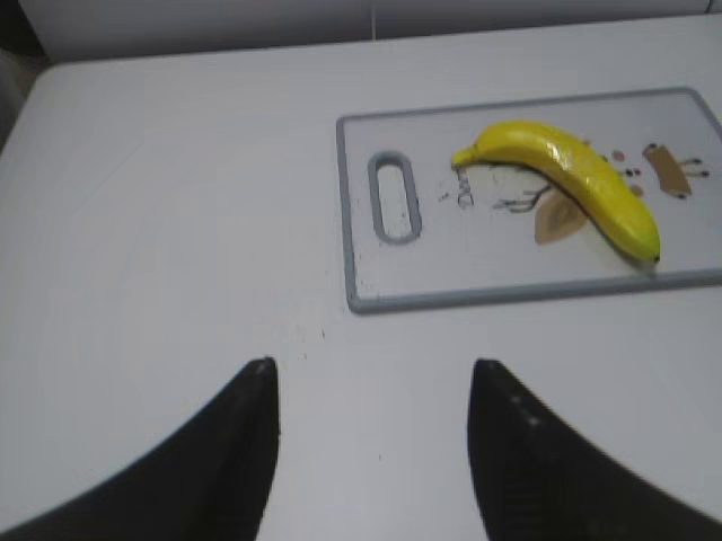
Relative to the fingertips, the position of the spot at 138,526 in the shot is lower.
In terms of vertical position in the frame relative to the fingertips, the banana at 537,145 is further up.
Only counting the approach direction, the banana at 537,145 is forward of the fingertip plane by 15.0 inches.
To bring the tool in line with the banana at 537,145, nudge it right.
